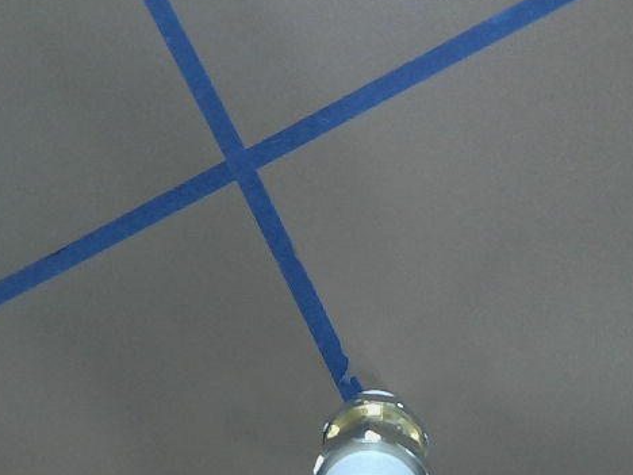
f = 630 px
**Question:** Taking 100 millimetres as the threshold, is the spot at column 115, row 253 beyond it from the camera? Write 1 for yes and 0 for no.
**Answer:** 1

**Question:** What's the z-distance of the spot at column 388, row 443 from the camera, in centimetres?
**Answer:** 21.3 centimetres

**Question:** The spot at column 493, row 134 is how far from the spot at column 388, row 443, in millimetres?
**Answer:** 138 millimetres

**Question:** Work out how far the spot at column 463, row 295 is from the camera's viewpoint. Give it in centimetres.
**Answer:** 27.0 centimetres

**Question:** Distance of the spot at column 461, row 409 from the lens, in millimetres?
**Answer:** 269 millimetres

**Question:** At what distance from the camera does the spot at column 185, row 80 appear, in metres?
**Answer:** 0.288 metres

